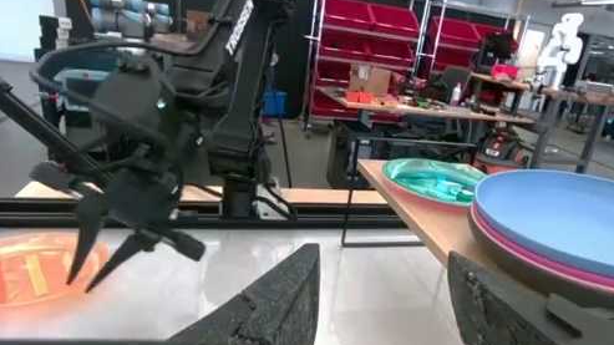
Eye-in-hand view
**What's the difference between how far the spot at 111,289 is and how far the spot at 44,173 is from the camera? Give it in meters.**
Approximately 0.069 m.

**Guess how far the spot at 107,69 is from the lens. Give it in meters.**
Approximately 2.346 m.

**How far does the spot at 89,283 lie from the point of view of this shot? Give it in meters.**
Approximately 0.481 m.

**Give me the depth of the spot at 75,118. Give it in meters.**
Approximately 2.488 m.

